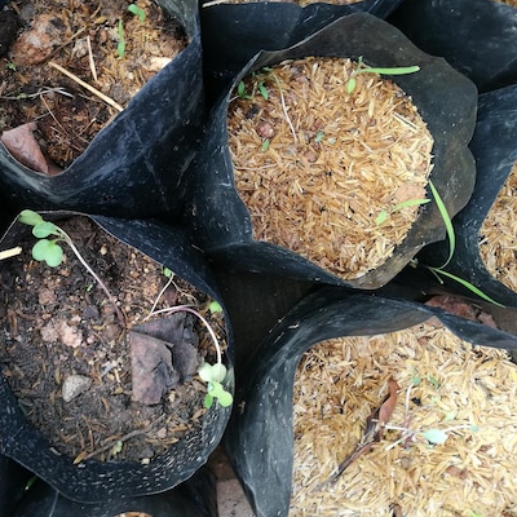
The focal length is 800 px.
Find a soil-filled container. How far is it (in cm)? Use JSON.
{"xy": [101, 353], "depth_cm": 34.4}
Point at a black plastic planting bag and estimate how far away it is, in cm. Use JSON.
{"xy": [431, 104], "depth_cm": 35.3}
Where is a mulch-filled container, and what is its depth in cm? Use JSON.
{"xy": [331, 155], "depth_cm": 35.1}
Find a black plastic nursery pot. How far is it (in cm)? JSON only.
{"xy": [8, 401], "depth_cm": 34.2}
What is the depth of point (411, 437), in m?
0.372
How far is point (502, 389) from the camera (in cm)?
37.8
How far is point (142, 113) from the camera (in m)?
0.311
